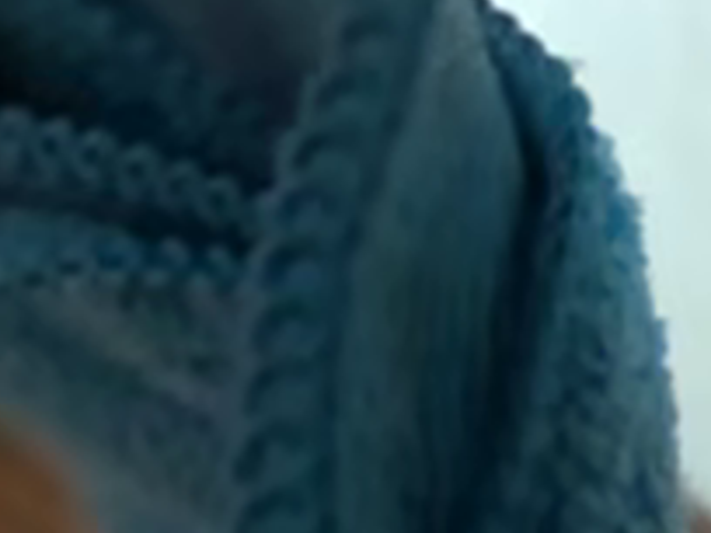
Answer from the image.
pixel (677, 33) depth from viewpoint (inches) = 14.3
viewer distance to pixel (684, 71) (inches) = 14.7
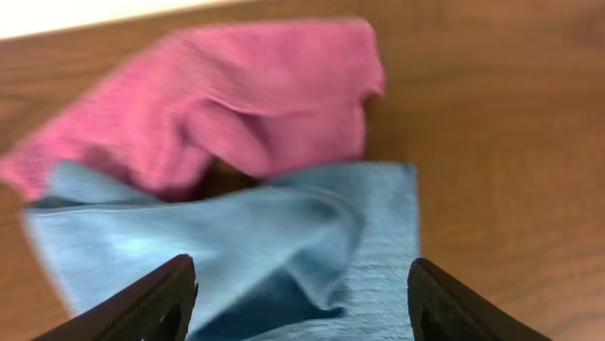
pixel (570, 326) depth from viewpoint (inches) = 7.8
viewer distance to pixel (355, 268) (inches) = 8.0
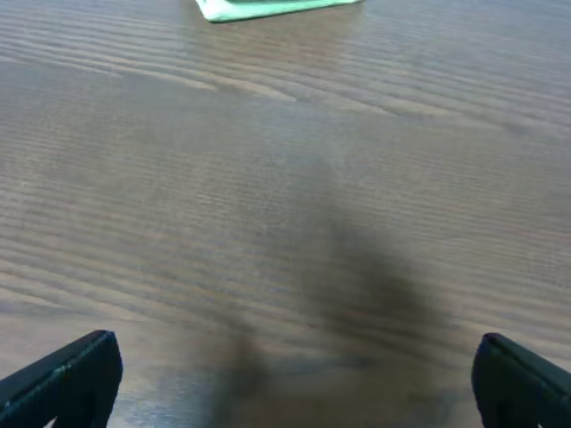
pixel (46, 400) depth from viewpoint (inches) = 2.8
viewer distance to pixel (428, 58) (inches) = 13.1
